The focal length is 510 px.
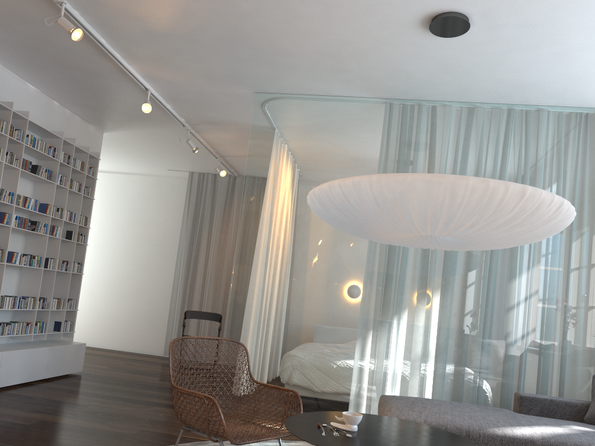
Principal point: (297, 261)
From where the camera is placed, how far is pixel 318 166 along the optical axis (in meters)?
4.31

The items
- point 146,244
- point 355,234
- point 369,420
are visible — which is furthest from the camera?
point 146,244

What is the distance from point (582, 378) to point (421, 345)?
3.91 feet

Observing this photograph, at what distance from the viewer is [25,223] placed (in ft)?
15.4

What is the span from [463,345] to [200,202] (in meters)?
4.73

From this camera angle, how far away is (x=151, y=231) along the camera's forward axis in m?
8.00

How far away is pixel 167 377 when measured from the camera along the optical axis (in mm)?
5963

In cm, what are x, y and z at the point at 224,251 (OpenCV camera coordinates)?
(-105, -15, 742)

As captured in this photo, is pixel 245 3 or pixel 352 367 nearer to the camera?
pixel 245 3

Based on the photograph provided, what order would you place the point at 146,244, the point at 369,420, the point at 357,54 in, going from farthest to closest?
1. the point at 146,244
2. the point at 357,54
3. the point at 369,420

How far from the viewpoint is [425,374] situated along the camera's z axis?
402cm

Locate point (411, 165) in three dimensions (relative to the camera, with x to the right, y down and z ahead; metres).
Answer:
(0.93, -0.79, 4.19)

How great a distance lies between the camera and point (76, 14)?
3471 millimetres

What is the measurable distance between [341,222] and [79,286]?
12.5ft

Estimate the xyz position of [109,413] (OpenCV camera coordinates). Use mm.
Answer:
(-1458, 1181, 3986)

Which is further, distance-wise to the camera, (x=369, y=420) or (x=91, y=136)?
(x=91, y=136)

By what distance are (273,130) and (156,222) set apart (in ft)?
13.6

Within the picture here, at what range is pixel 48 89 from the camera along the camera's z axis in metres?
4.95

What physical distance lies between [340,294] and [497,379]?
4.46ft

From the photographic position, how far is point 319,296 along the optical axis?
4.20 m

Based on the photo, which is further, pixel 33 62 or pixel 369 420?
pixel 33 62

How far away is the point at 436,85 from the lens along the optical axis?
3.95 meters

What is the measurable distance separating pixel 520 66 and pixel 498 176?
0.87 m
